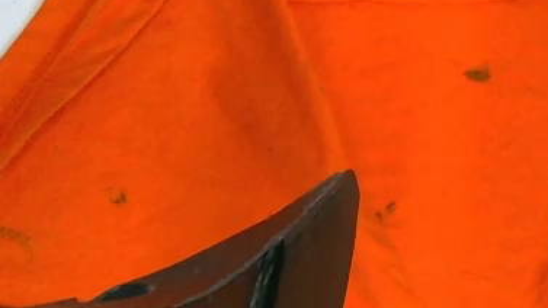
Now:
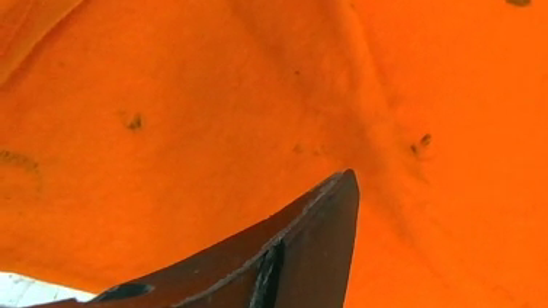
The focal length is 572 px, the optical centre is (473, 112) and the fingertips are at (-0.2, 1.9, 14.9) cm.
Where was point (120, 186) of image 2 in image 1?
[103, 256]
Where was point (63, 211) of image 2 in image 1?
[50, 281]
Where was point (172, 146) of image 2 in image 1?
[153, 218]
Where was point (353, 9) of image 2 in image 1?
[322, 90]
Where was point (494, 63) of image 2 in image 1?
[456, 134]
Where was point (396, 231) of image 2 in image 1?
[361, 294]
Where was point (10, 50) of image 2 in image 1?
[11, 136]
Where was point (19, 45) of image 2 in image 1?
[19, 132]
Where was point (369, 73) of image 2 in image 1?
[336, 148]
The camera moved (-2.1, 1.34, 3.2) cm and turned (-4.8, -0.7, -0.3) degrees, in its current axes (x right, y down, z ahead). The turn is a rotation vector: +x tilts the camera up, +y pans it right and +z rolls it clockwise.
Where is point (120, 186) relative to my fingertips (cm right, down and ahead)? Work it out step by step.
Same point in image 1: (103, 256)
Lens distortion: small, but there's too little parallax to triangulate reliably
Estimated depth ~ 25.3 cm
Right of the camera ~ -15.8 cm
Down from the camera ~ 3.3 cm
Offset = (right, down, depth) - fingertips = (-15.8, 3.3, 25.3) - (-0.2, 1.9, 14.9) = (-15.6, 1.4, 10.4) cm
Between the fingers? no
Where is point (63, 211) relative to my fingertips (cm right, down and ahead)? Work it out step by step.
Same point in image 1: (50, 281)
Lens distortion: small
Corrected for the turn = (50, 281) rotated by (4.8, 0.7, 0.3) degrees = (68, 227)
Shift in y = 227 - 211 = 16 px
Pixels from centre = 227 - 112 = 115 px
Depth = (focal length * move down - pixels from centre * move ahead) / shift = (572 * 1.34 - 115 * 3.2) / 16 = (766.48 - 368) / 16 = 398.48 / 16 = 24.9 cm
Right of the camera ~ -18.2 cm
Down from the camera ~ 4.4 cm
Offset = (right, down, depth) - fingertips = (-18.2, 4.4, 24.9) - (-0.2, 1.9, 14.9) = (-18.0, 2.5, 10.0) cm
Between the fingers? no
